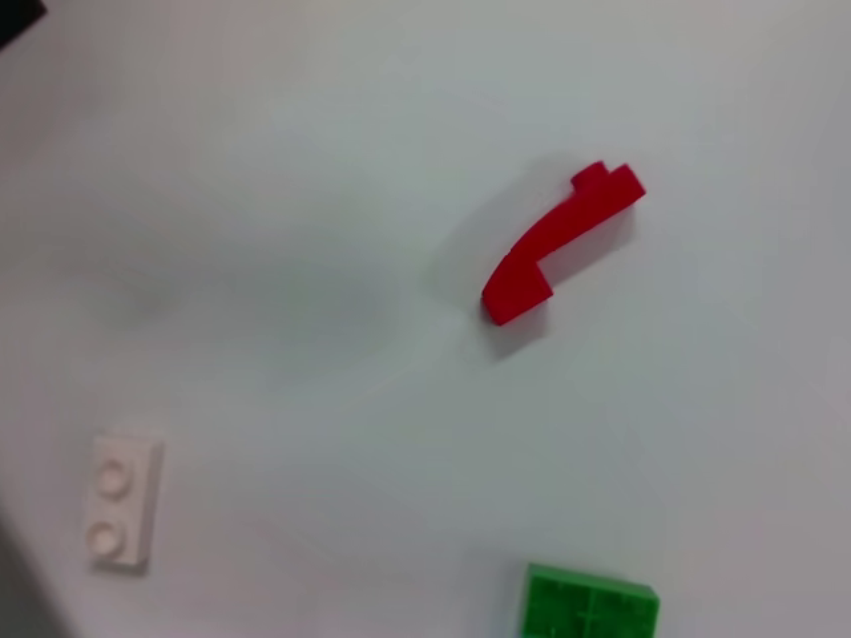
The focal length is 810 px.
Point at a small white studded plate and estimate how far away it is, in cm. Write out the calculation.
Pixel: (121, 501)
Edges: (114, 571), (130, 436)
Size in the image = sqrt((130 - 114)^2 + (571 - 436)^2) = 136 px
True size ≈ 3.8 cm
Depth = focal length * true size / size in the image = 810 * 3.8 / 136 = 22.6 cm
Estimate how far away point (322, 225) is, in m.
0.211
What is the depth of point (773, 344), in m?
0.204
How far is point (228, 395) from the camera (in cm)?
21.3
